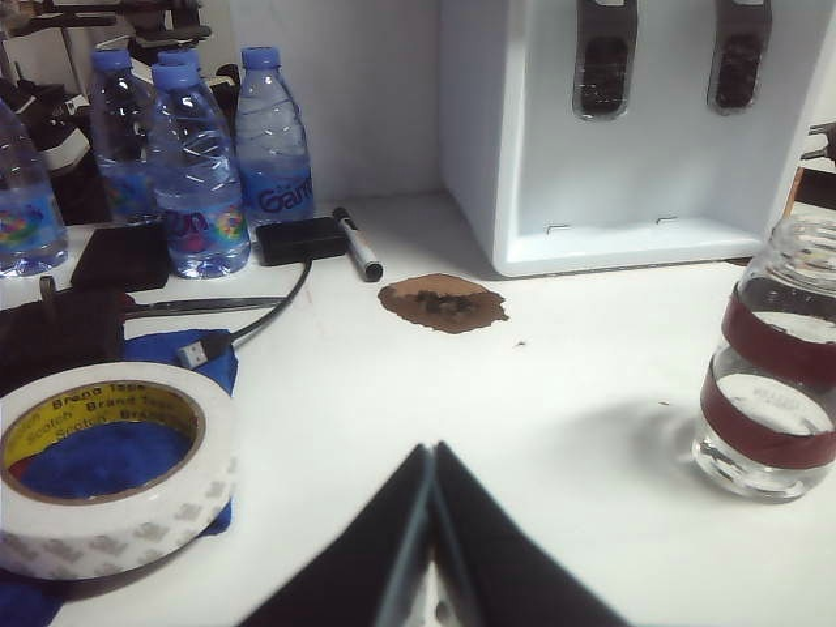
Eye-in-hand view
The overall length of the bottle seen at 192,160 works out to 6.6 inches.
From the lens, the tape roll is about 9.9 inches away.
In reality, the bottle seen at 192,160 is 2.4 inches wide.
